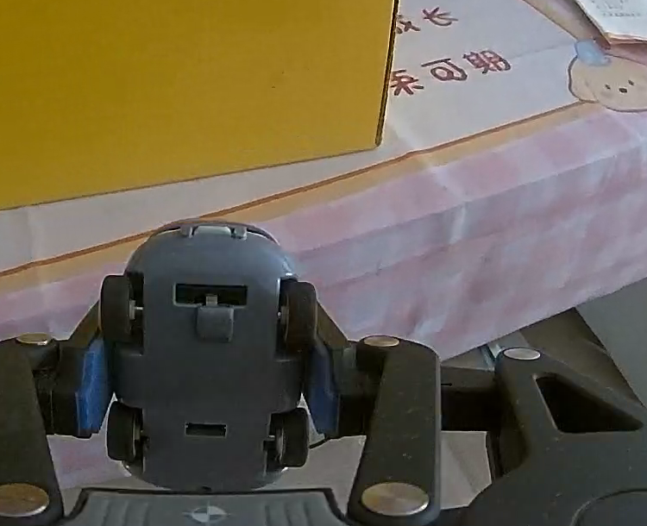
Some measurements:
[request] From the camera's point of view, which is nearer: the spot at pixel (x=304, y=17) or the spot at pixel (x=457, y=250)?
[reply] the spot at pixel (x=304, y=17)
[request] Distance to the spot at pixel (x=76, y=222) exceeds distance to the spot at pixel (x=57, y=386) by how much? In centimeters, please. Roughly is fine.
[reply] roughly 20 centimeters
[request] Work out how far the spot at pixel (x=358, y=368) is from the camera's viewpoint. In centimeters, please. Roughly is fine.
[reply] roughly 10 centimeters
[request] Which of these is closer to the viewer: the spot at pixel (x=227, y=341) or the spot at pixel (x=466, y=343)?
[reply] the spot at pixel (x=227, y=341)
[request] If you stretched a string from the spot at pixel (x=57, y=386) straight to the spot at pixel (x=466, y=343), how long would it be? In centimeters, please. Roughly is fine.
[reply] roughly 39 centimeters
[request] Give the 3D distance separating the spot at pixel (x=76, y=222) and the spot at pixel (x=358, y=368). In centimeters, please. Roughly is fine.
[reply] roughly 23 centimeters
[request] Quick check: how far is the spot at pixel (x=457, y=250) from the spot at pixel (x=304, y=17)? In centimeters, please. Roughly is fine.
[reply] roughly 15 centimeters
